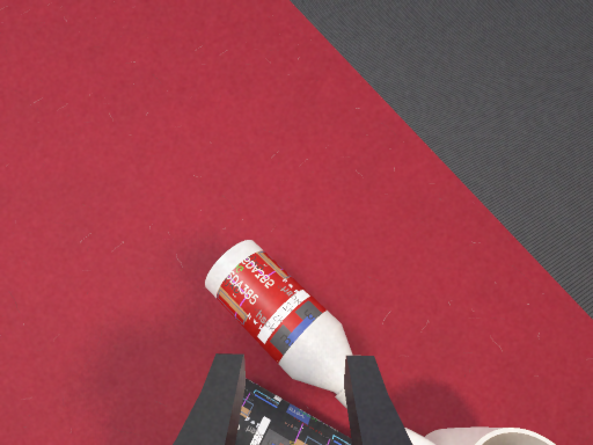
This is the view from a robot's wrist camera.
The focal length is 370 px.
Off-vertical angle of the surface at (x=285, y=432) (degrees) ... 71 degrees
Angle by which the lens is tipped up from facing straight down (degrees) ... 29 degrees
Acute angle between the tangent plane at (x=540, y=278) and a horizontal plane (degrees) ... 0 degrees
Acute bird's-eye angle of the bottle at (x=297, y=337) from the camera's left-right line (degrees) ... 44 degrees
